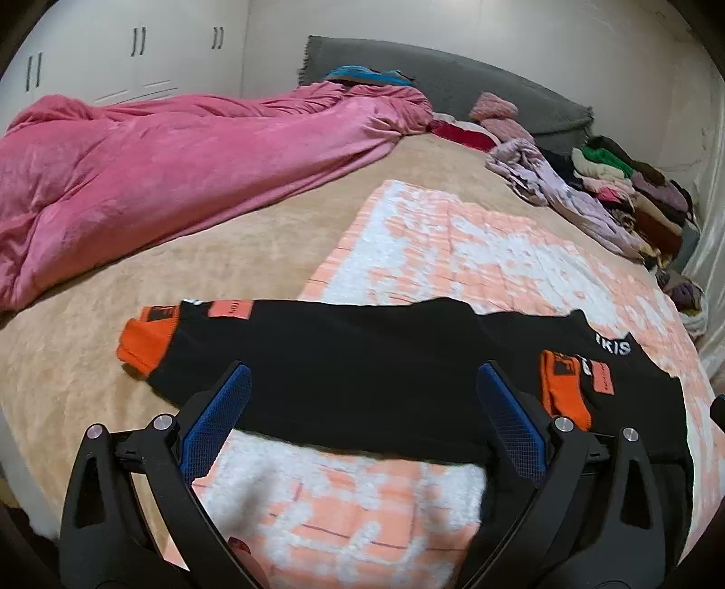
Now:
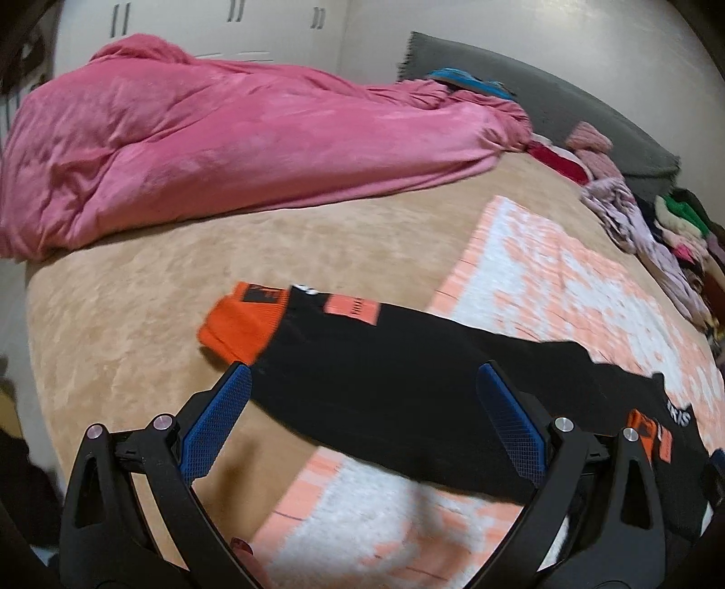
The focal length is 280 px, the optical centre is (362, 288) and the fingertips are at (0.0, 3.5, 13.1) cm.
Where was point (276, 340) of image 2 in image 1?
[172, 347]
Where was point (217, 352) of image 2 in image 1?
[134, 366]
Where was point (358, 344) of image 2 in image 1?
[237, 337]
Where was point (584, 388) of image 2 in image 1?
[473, 340]
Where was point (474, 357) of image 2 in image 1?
[340, 330]
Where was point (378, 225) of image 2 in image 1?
[260, 234]
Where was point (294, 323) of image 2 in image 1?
[185, 330]
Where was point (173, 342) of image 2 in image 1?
[103, 366]
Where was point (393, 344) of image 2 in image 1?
[268, 332]
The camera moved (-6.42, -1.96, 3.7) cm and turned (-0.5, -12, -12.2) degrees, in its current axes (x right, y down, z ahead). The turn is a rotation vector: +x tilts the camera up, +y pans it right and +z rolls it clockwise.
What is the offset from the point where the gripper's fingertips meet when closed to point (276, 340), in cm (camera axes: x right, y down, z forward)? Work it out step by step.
Match in image 1: (172, 347)
Lens distortion: too large to triangulate
Depth ~ 19.0 cm
Right of the camera ~ -6.1 cm
Down from the camera ~ 3.7 cm
Offset = (right, down, depth) - fingertips = (-6.1, 3.7, 19.0) - (0.0, 3.5, 13.1) = (-6.1, 0.2, 5.9) cm
Is that point where the fingertips would close? no
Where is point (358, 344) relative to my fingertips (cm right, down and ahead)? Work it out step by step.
Match in image 1: (237, 337)
Lens distortion: too large to triangulate
Depth ~ 20.1 cm
Right of the camera = (x - centre x) * depth / focal length = (358 - 362) * 20.1 / 280 = -0.3 cm
Down from the camera = (y - centre y) * depth / focal length = (344 - 288) * 20.1 / 280 = 4.0 cm
Offset = (right, down, depth) - fingertips = (-0.3, 4.0, 20.1) - (0.0, 3.5, 13.1) = (-0.3, 0.5, 7.0) cm
Is that point where the fingertips would close? no
